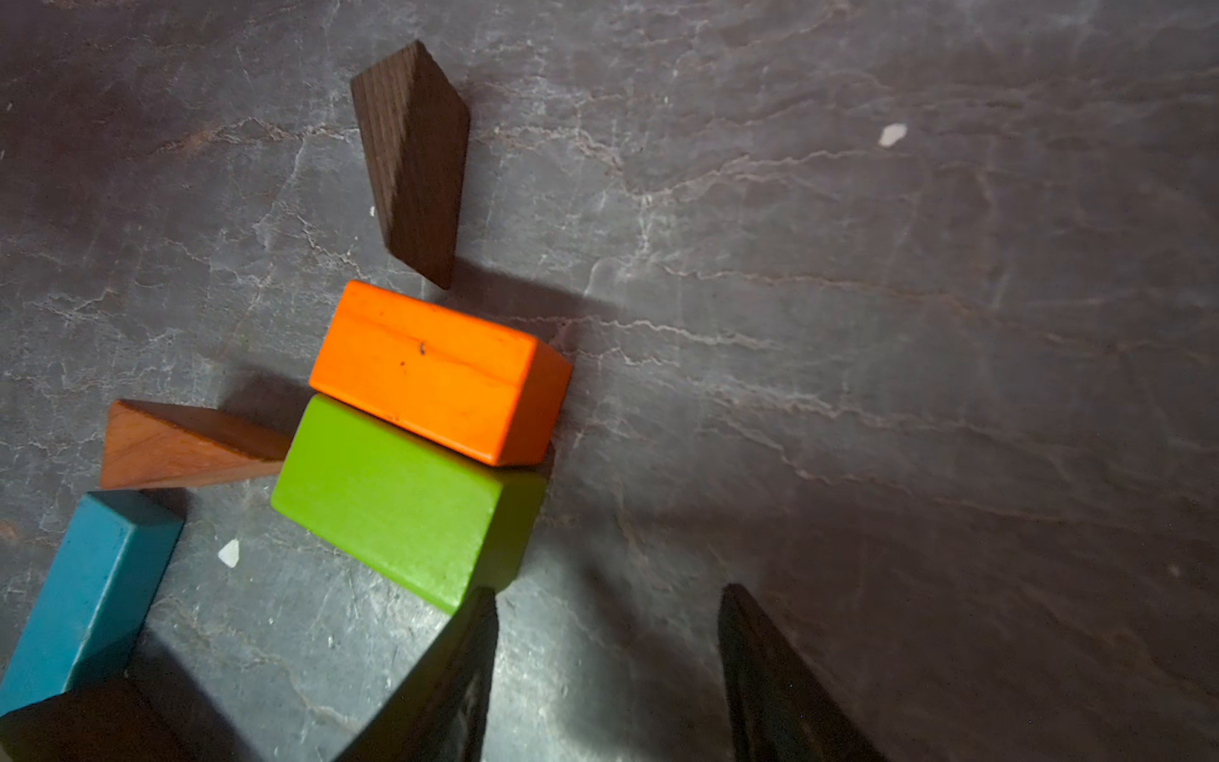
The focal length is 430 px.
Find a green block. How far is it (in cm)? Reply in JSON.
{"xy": [433, 517], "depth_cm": 9.9}
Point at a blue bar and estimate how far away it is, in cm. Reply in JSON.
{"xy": [112, 559], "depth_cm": 13.7}
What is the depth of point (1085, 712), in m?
0.089
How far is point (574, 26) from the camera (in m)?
0.153
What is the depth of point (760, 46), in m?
0.134
